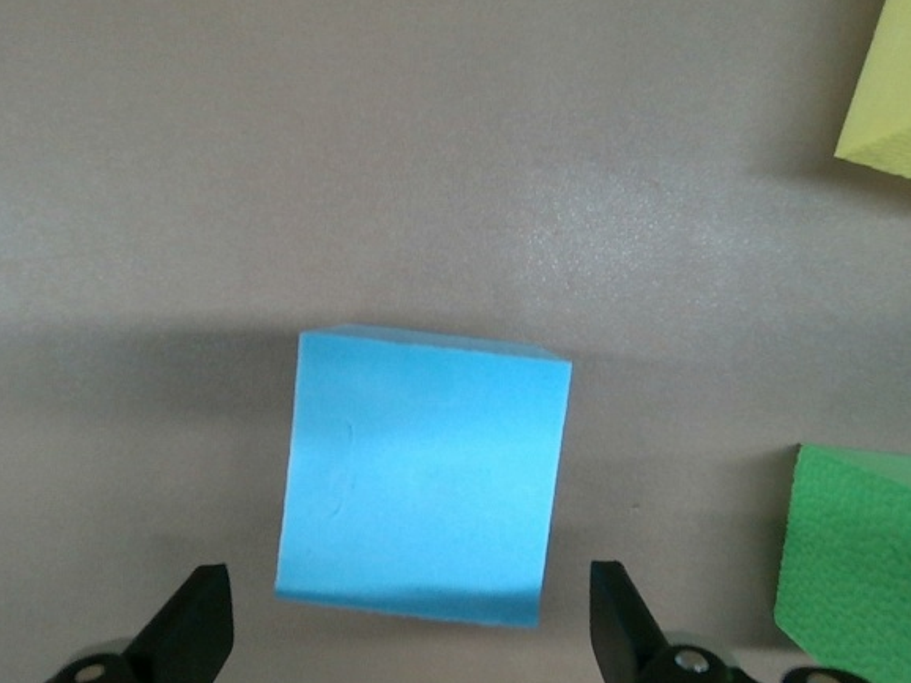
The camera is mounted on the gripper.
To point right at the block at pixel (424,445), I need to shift 0.5 centimeters to the right and 4.4 centimeters up.
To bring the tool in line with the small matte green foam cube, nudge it right.
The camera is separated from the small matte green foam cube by 16.1 centimeters.
